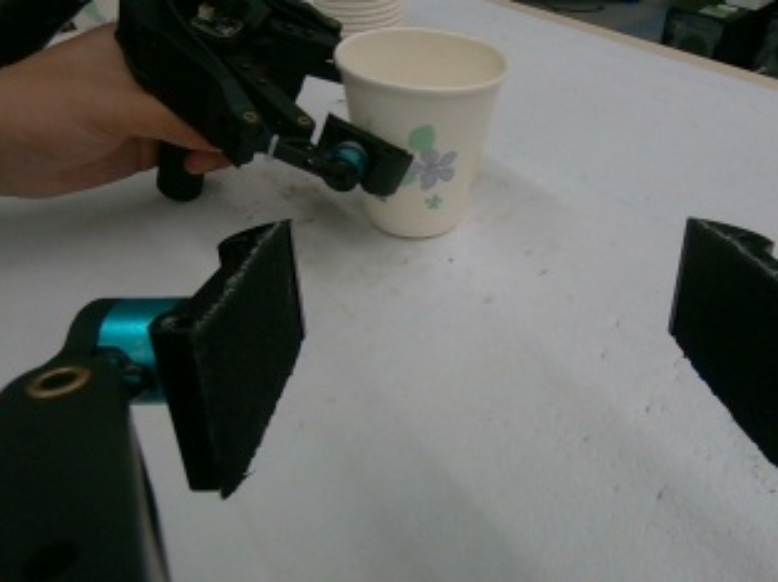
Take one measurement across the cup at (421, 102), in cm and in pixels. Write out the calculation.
Real span ≈ 10.2 cm
Opposite edges: (421, 28), (421, 237)
Span in pixels = 237 - 28 = 209 px
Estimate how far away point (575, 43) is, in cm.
46.6
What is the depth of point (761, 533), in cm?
16.4
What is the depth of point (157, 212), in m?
0.294
